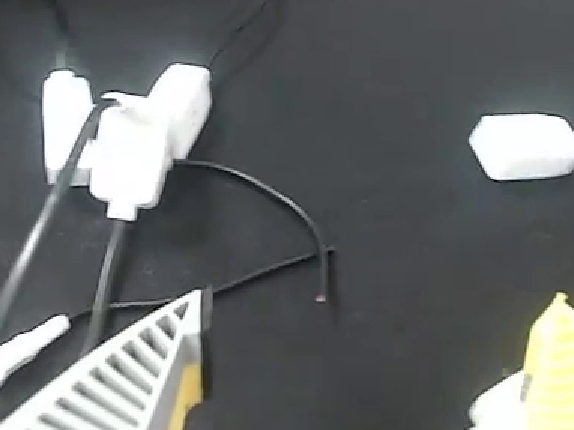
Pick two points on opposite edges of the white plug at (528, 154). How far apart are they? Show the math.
Real size ≈ 3.2 cm
Endpoints: (528, 115), (528, 179)
Apparent size = 179 - 115 = 64 px
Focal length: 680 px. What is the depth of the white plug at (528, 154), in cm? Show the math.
Depth = focal length · real size / apparent size = 680 · 3.2 / 64 = 34.0 cm
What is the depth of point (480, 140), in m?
0.344
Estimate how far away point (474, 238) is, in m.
0.319
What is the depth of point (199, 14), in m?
0.393
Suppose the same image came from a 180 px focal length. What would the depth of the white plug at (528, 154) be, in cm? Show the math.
Depth = focal length · real size / apparent size = 180 · 3.2 / 64 = 9.0 cm
